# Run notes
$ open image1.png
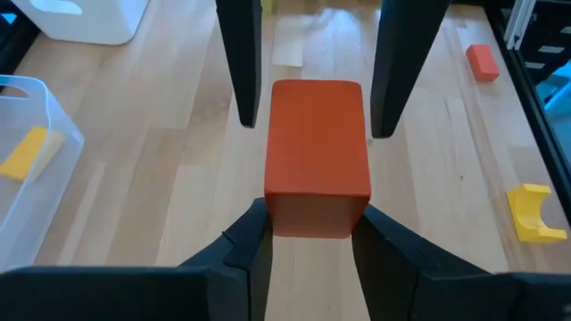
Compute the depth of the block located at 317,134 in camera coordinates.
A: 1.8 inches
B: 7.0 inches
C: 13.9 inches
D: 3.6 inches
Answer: D
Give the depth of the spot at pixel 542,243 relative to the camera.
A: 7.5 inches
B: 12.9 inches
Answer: B
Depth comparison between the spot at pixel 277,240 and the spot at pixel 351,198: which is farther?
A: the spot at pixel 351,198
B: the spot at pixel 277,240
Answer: B
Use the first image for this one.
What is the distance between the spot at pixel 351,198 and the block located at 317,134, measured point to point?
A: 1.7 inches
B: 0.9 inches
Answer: B
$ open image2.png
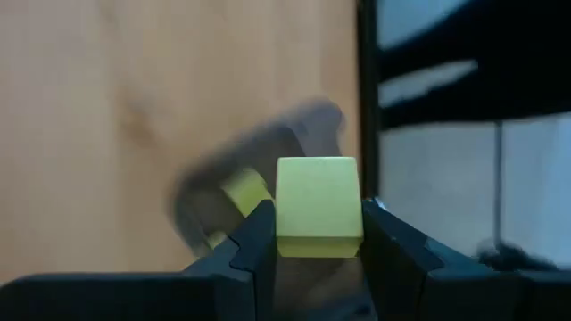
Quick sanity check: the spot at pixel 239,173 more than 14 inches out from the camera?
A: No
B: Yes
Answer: A
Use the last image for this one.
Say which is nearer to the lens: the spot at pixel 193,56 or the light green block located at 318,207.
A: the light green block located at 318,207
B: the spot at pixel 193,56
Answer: A
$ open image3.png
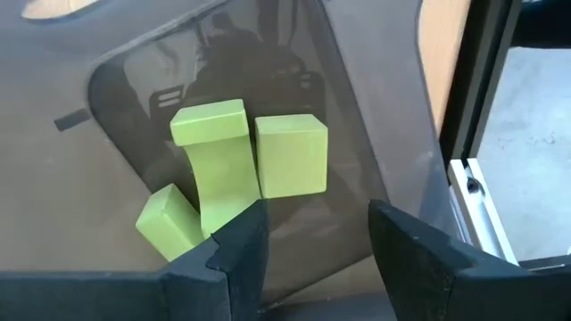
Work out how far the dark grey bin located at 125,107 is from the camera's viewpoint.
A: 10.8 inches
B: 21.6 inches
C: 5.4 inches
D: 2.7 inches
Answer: C
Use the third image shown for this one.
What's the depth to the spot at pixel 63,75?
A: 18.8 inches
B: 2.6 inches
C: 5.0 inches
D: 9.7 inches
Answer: C
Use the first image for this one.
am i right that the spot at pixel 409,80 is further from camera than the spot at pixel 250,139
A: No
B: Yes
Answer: A
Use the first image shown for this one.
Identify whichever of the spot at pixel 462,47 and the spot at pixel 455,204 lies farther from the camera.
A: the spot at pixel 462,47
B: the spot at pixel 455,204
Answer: A
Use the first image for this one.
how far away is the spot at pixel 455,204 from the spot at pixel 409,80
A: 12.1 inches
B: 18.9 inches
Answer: A
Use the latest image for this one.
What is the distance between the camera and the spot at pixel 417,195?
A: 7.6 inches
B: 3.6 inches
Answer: A
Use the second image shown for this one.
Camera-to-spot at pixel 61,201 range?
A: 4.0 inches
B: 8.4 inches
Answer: B
